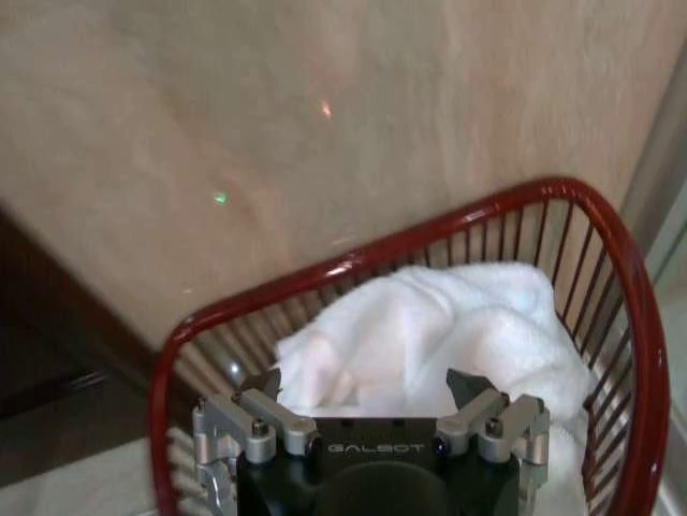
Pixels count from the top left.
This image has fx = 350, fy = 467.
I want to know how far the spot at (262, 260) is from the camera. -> 14.4 in
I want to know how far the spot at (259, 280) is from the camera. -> 15.0 in
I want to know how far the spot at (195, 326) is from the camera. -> 14.4 in
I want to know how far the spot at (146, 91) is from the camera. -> 9.9 in
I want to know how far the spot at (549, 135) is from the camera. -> 12.2 in
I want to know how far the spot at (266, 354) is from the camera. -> 16.9 in
